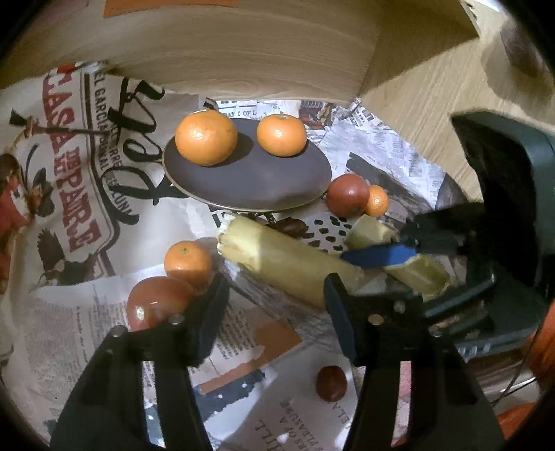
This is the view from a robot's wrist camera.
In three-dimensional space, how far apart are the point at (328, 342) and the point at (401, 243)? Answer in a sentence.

The distance from the point at (328, 342) to the point at (401, 243) is 8.9 cm.

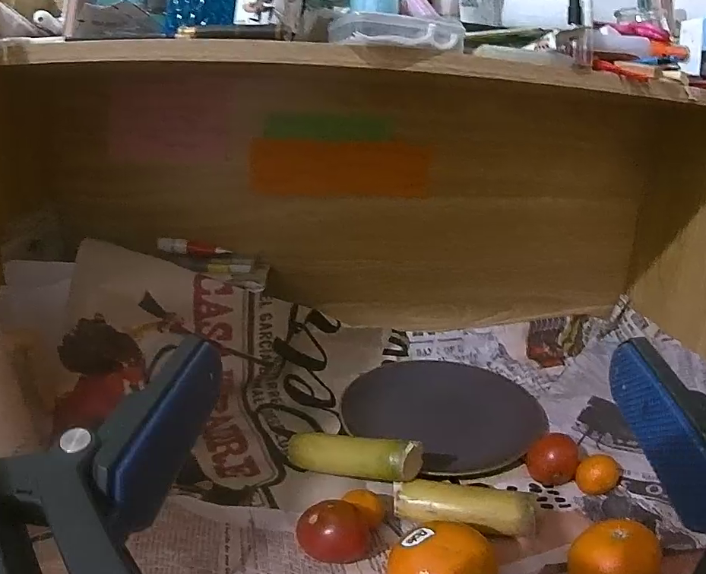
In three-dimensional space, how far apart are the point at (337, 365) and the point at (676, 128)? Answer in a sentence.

The distance from the point at (337, 365) to the point at (676, 128) is 51.2 cm.

